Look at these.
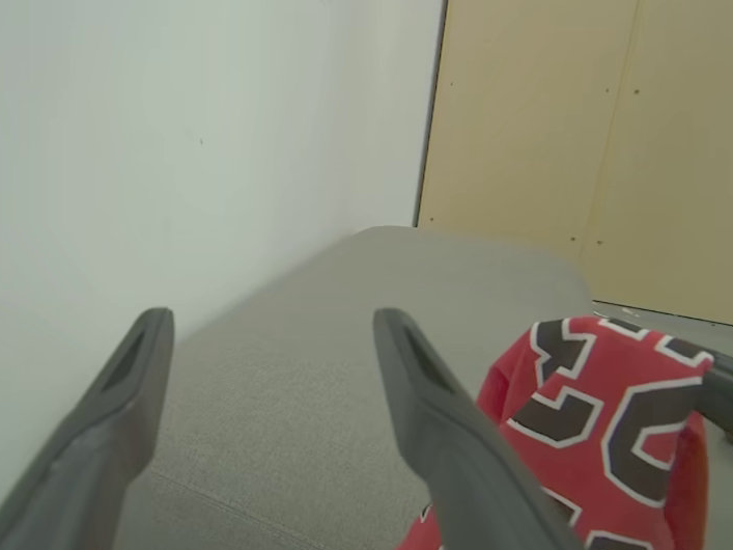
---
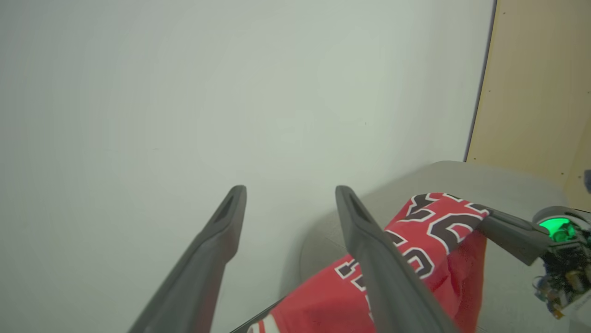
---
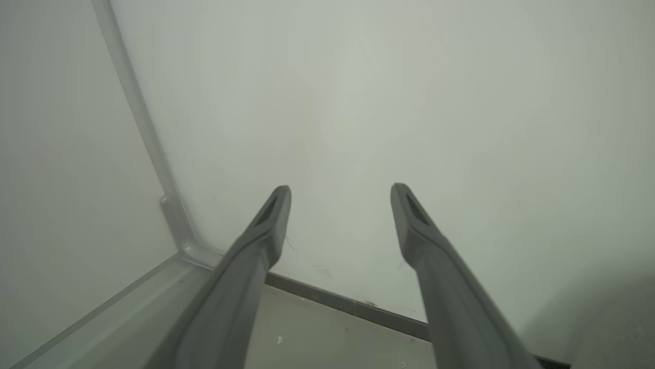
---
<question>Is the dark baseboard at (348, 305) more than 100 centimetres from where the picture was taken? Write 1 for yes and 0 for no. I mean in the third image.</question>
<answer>0</answer>
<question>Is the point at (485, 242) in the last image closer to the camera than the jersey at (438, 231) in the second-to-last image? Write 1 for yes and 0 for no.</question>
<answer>0</answer>
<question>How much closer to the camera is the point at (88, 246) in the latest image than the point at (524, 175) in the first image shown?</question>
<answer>132.2 centimetres</answer>
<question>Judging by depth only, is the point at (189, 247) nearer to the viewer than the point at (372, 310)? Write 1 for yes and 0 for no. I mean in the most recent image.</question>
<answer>0</answer>
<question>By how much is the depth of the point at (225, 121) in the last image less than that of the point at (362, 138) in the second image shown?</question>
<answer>30.7 centimetres</answer>
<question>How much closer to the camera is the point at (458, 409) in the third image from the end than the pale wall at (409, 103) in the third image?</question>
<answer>24.6 centimetres</answer>
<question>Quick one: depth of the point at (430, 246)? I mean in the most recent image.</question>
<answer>7.8 centimetres</answer>
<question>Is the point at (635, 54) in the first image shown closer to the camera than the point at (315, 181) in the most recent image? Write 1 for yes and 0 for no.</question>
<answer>0</answer>
